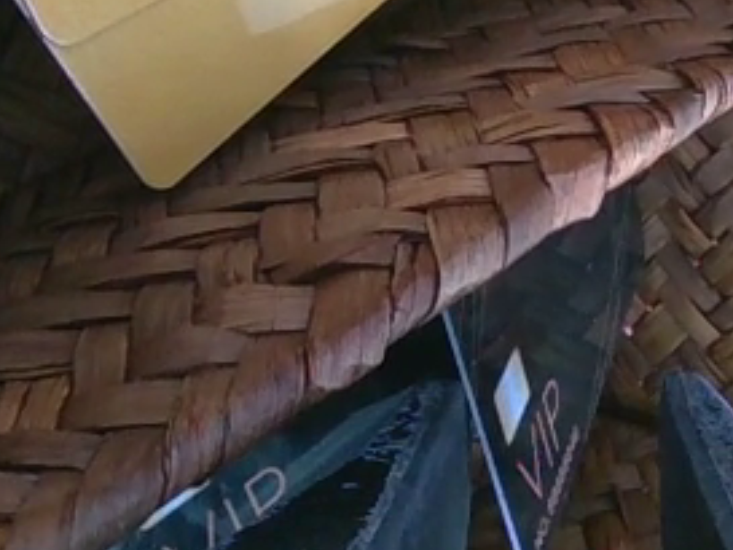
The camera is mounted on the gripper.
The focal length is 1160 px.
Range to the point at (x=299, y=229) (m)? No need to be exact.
0.13
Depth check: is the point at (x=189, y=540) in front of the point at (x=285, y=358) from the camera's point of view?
no
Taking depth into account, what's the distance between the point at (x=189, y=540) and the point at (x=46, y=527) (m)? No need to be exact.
0.07
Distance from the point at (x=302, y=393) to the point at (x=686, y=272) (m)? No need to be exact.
0.13
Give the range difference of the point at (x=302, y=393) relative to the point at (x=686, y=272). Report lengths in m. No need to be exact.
-0.11
